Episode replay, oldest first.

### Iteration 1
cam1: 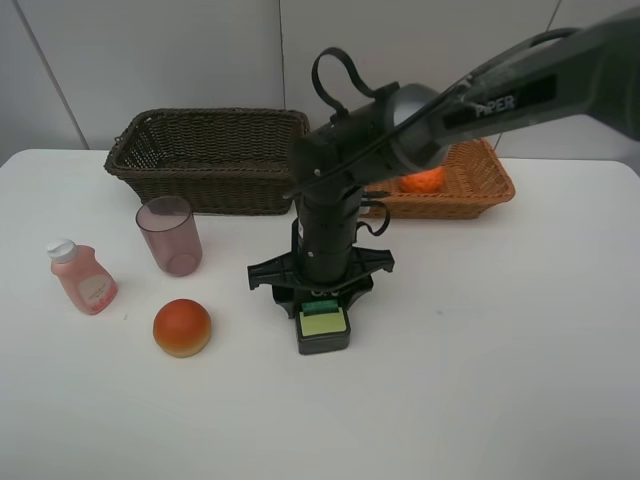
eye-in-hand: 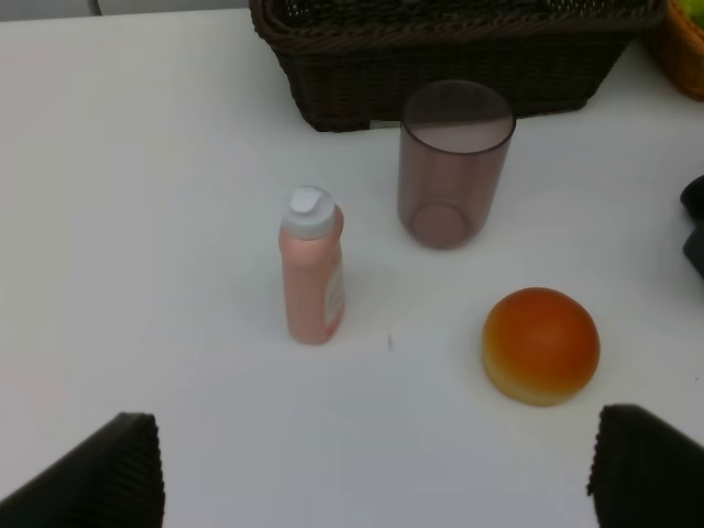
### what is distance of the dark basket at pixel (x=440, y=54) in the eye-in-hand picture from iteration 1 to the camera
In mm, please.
472

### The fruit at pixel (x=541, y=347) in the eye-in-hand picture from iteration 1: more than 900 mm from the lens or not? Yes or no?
no


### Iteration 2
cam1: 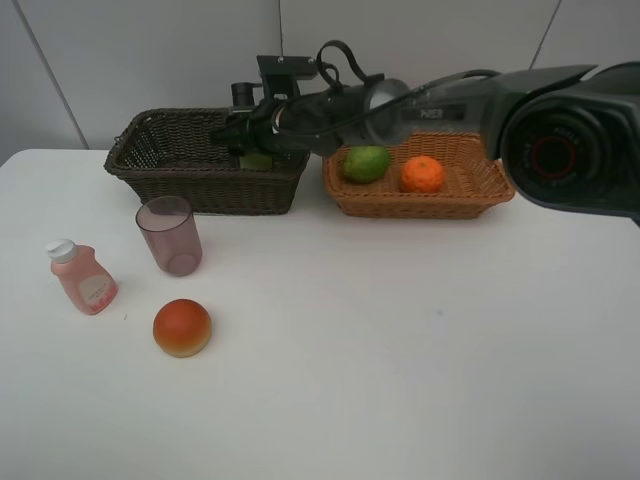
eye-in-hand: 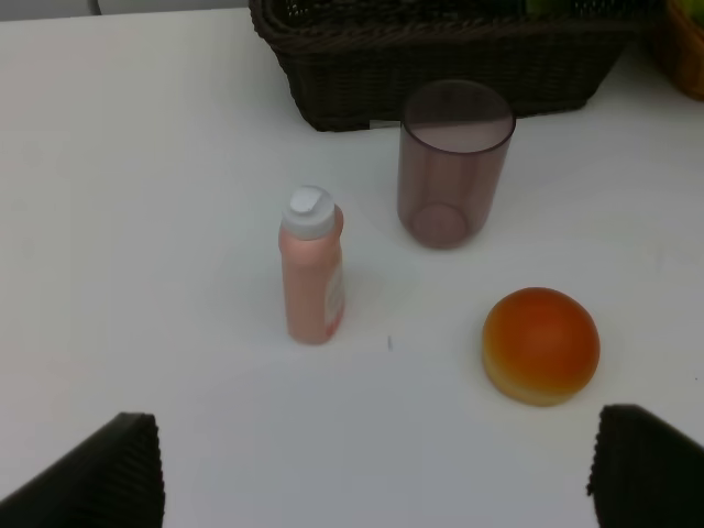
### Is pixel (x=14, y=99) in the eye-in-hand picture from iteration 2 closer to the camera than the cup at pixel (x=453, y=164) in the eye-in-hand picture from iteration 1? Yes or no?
no

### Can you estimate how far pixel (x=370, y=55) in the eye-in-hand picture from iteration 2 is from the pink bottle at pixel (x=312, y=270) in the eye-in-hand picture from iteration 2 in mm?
189

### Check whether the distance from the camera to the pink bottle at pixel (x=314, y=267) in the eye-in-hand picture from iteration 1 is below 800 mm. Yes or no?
yes

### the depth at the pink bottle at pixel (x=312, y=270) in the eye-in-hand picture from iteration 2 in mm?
352

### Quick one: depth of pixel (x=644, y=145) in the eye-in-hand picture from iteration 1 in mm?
534

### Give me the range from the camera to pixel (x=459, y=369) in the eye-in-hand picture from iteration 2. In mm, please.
410

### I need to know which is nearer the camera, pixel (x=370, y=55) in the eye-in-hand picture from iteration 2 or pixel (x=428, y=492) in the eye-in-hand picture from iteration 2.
pixel (x=428, y=492) in the eye-in-hand picture from iteration 2

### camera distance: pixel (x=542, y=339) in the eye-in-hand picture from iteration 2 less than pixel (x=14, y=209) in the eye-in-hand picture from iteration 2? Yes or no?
yes

